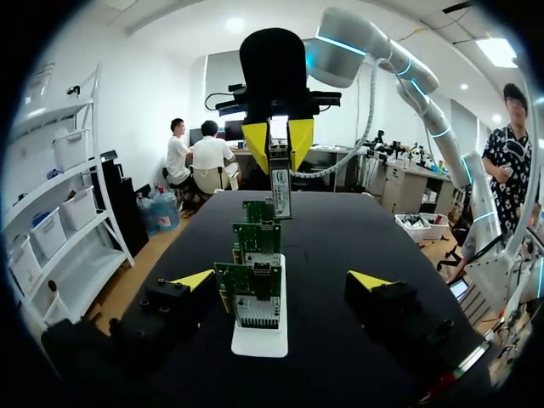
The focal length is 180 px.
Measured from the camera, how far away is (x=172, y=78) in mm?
1956

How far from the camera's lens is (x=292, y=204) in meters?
0.642

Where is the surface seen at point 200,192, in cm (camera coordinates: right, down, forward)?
(-110.8, -21.5, 229.6)

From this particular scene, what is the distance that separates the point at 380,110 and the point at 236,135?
2479mm

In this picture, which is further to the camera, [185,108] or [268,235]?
[185,108]

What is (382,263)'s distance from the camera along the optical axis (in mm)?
356

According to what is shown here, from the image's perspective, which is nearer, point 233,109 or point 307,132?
point 307,132

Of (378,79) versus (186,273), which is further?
(378,79)

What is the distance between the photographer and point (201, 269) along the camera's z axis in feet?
1.103

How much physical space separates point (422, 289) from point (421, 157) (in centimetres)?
298.8

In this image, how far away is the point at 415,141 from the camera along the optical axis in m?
2.440

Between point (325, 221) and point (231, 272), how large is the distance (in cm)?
42.1

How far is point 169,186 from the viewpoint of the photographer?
2196 mm

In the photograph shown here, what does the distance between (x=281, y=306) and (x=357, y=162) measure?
279.4cm

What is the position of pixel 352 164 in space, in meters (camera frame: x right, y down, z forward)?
(1.187, -0.719, 2.728)

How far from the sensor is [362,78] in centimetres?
225.2

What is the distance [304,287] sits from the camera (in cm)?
31.0

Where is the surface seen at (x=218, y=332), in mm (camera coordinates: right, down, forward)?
(-94, 191, 214)

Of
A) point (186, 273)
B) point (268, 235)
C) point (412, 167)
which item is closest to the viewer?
point (268, 235)

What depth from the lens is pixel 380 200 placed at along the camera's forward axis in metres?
2.209

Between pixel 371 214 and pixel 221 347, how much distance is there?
58.9 centimetres

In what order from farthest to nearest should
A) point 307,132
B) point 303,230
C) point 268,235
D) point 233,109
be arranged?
1. point 303,230
2. point 268,235
3. point 233,109
4. point 307,132

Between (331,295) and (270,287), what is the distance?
0.599 feet
